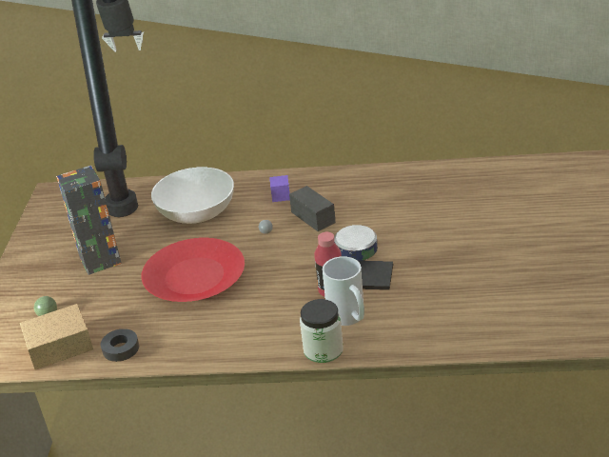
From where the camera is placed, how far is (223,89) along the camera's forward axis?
4.552m

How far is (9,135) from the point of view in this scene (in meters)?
4.365

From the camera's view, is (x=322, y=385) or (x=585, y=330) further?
(x=322, y=385)

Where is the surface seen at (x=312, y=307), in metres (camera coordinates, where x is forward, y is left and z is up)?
(1.632, -0.014, -0.136)

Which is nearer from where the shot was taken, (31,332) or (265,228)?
(31,332)

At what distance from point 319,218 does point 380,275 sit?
210mm

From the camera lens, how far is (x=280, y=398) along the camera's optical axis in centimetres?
284.2

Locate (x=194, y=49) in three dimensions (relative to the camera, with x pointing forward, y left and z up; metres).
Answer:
(4.960, 0.572, 0.934)

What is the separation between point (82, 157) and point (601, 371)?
238.5 cm

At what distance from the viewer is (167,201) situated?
2.091 m

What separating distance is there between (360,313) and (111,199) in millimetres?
694

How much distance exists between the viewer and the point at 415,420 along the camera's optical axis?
8.929 ft

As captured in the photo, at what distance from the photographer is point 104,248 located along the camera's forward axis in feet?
6.275

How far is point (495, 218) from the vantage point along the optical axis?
6.423 feet

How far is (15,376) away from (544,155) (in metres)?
1.218

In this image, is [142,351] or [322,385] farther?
[322,385]

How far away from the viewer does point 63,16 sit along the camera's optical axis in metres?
5.499
